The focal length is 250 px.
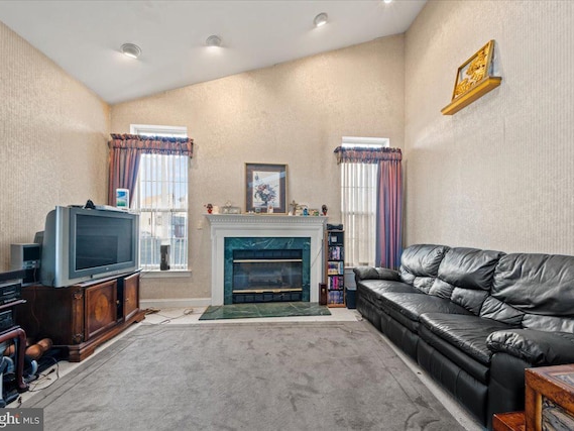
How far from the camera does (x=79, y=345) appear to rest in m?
2.37

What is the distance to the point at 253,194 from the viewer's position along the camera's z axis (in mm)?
4080

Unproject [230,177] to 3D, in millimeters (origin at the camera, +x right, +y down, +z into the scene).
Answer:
(-891, -614, 4084)

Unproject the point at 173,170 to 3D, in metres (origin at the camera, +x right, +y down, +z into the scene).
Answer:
(-1.78, -0.71, 4.04)

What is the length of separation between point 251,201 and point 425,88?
10.4ft

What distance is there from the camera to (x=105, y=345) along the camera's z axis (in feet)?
8.70

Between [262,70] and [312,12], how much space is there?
4.04 feet

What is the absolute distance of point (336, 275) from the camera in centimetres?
391

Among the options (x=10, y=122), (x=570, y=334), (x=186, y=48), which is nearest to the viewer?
(x=570, y=334)

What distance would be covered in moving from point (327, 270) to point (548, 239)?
2.53 m

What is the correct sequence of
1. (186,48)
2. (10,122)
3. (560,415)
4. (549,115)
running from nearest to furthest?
(560,415), (549,115), (10,122), (186,48)

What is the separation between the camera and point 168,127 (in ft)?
13.3

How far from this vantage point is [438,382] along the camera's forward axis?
1.85 meters

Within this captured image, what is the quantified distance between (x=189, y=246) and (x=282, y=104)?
9.02 ft

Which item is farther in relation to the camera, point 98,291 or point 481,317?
point 98,291

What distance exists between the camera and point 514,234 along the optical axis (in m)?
2.28

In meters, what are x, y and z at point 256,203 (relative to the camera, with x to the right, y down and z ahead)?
(-0.47, -0.19, 4.08)

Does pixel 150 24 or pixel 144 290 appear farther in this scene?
pixel 144 290

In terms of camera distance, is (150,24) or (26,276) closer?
(26,276)

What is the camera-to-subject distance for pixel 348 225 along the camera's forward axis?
13.8 feet

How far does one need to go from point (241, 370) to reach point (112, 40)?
11.9ft

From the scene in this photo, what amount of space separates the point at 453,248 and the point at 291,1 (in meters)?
3.39

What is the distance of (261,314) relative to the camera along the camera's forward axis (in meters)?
3.46
